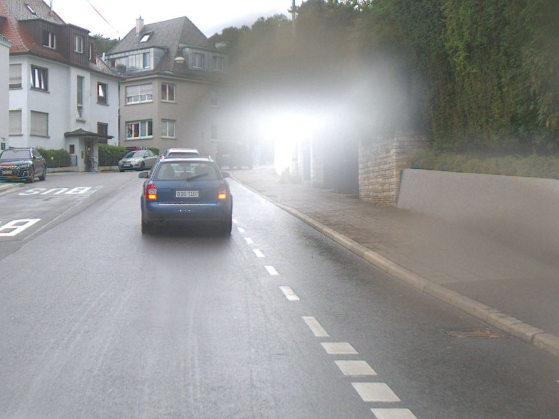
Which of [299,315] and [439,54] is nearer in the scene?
[299,315]

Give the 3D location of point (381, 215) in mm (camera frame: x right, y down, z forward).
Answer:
(2125, 112, 19980)

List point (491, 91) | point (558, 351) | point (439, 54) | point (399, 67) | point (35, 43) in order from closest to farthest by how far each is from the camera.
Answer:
point (558, 351) < point (491, 91) < point (439, 54) < point (399, 67) < point (35, 43)

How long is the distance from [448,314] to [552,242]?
5.03 metres

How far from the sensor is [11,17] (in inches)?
2506

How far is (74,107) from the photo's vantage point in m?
66.8

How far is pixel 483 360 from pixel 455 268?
14.8 ft

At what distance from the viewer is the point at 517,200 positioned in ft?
50.2

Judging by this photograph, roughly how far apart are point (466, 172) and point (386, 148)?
6.02 m

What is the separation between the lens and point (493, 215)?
643 inches

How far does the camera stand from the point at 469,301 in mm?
9842

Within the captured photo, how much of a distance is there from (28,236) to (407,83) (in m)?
9.84

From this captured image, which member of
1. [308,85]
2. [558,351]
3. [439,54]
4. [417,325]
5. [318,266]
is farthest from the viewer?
[308,85]

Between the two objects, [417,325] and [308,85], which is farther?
[308,85]

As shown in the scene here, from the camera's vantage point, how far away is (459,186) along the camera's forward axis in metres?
18.3

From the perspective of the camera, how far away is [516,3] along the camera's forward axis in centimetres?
1526

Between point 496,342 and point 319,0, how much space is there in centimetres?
2015

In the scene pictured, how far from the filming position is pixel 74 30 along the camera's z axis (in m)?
66.9

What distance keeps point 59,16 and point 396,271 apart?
6581cm

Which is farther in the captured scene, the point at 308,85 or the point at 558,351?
the point at 308,85

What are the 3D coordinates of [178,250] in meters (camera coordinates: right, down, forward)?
(-1.59, 0.61, 14.64)

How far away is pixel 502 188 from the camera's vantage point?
52.6ft

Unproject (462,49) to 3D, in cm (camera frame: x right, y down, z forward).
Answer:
(342, -286, 1771)
